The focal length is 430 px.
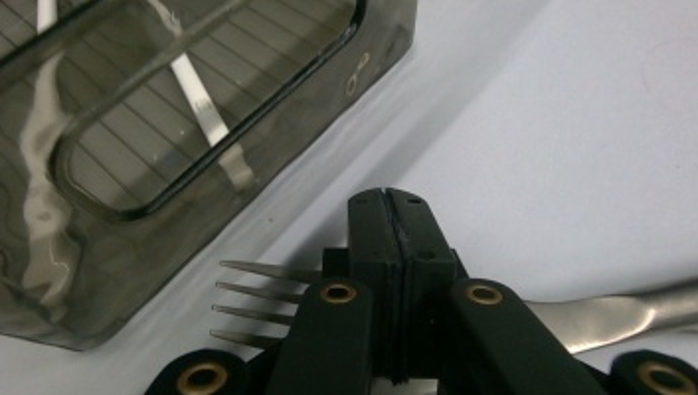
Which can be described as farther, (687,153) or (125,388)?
(687,153)

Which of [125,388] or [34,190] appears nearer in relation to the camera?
[34,190]

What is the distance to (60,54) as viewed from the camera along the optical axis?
0.065 meters

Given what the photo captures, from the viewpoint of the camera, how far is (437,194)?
134 mm

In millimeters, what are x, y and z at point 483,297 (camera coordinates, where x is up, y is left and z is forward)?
(-17, -22, 72)

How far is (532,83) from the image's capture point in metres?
0.151

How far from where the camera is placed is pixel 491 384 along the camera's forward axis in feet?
0.184

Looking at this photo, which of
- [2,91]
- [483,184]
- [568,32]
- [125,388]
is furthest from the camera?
[568,32]

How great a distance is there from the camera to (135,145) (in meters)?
0.147

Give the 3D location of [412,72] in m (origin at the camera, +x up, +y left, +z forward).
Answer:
(0.046, -0.023, 0.156)

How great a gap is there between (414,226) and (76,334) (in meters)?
0.088

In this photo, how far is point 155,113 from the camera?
15.1 cm

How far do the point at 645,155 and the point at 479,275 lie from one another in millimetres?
69

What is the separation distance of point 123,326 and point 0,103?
7.8 centimetres

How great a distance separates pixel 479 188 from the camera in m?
0.134

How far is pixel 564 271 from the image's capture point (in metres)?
0.121

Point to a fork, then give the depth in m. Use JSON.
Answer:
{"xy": [265, 315], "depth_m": 0.121}

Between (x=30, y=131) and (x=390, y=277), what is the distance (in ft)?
0.212
